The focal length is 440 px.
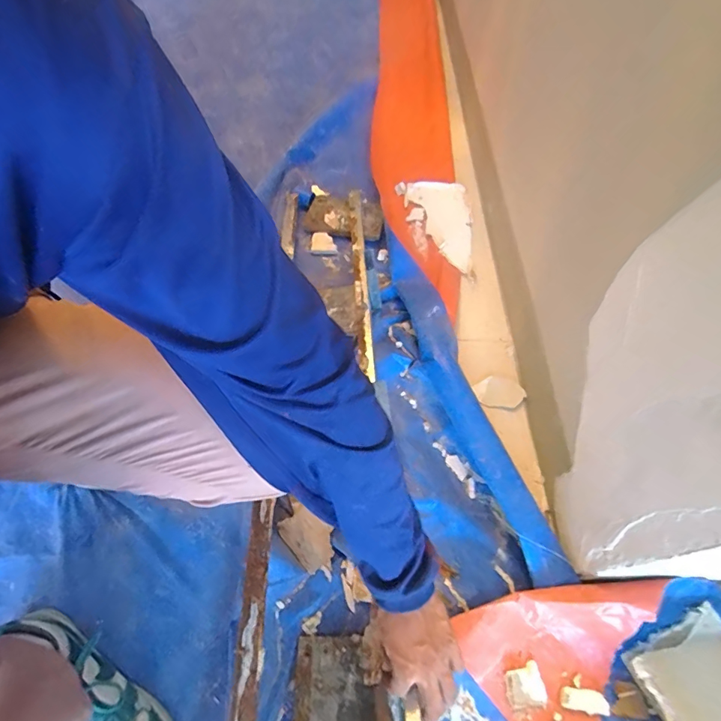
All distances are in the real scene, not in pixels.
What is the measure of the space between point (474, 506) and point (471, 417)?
0.467ft

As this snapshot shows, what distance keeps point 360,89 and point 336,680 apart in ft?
4.501

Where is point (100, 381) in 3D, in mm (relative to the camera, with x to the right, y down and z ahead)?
(-227, 19, 382)

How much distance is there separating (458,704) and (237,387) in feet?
1.752

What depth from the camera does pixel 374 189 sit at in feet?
3.435

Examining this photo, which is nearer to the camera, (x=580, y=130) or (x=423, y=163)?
(x=580, y=130)

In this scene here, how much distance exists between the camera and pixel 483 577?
2.146 ft

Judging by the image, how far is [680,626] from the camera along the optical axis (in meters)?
0.627

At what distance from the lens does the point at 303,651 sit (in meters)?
0.578

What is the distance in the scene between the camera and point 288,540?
2.123 ft

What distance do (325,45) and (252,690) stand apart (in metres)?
1.699

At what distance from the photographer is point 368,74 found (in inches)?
51.13

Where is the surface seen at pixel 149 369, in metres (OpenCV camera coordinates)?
(-0.182, 0.008, 0.379)

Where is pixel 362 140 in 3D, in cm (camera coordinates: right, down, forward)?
(0.5, -59.6, 118.9)

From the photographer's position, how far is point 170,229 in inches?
8.69

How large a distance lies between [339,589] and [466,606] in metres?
0.182

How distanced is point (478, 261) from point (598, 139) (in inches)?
15.97

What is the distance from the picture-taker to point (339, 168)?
3.739 ft

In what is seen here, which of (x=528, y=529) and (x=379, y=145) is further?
(x=379, y=145)

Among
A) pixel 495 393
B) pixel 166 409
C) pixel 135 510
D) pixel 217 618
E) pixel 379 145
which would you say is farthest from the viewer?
pixel 379 145

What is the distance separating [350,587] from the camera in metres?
0.628

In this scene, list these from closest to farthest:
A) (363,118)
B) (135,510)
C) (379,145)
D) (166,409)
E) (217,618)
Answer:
(166,409), (217,618), (135,510), (363,118), (379,145)

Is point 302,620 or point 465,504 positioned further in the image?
point 465,504
